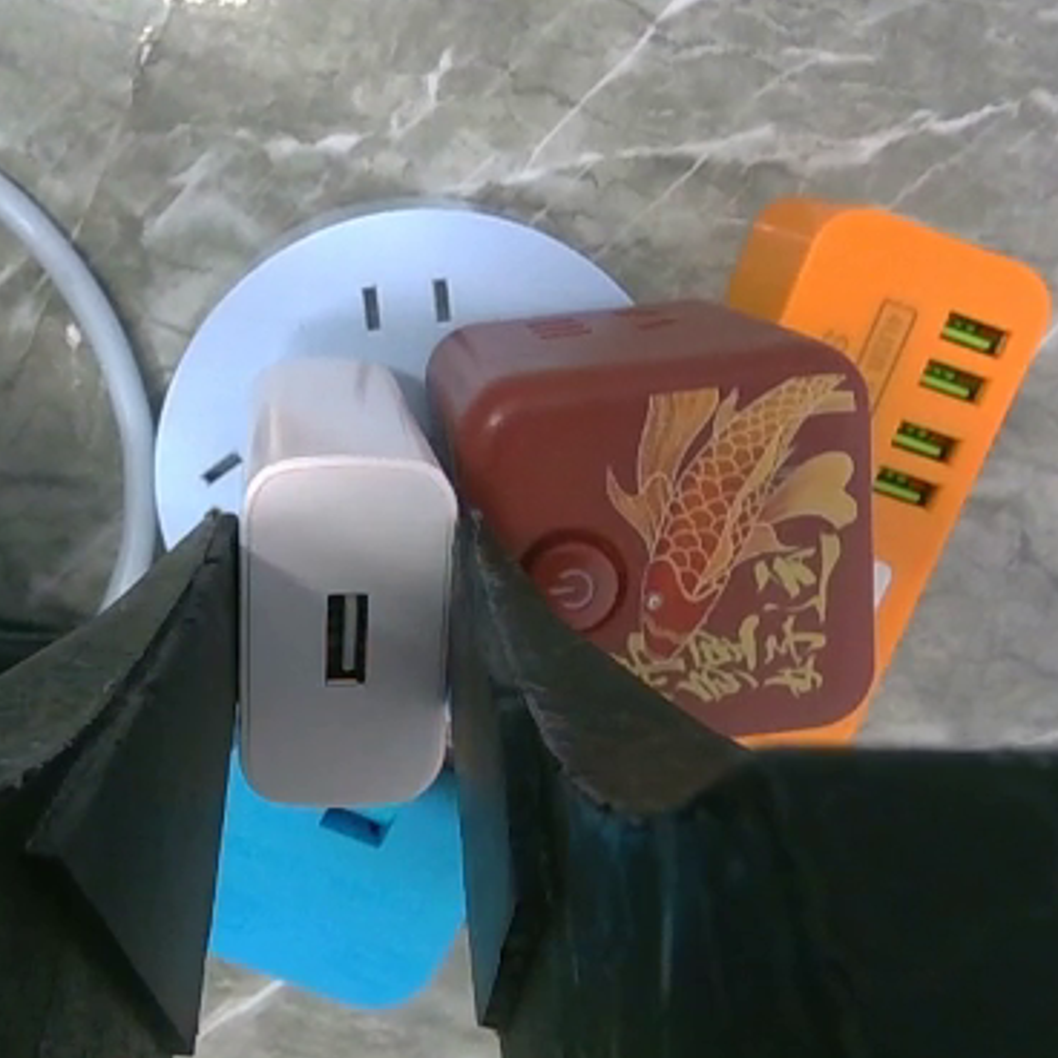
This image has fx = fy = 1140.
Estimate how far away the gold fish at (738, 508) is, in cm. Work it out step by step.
Physical span ≈ 3.1 cm
Endpoints: (629, 523), (845, 494)
Span in pixels = √((845 − 629)² + (523 − 494)²) = 218 px
Depth = focal length × physical span ÷ span in pixels = 1140 × 3.1 ÷ 218 = 16.2 cm
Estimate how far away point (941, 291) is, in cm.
20.2
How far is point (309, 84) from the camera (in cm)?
22.1
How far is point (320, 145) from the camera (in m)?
0.224
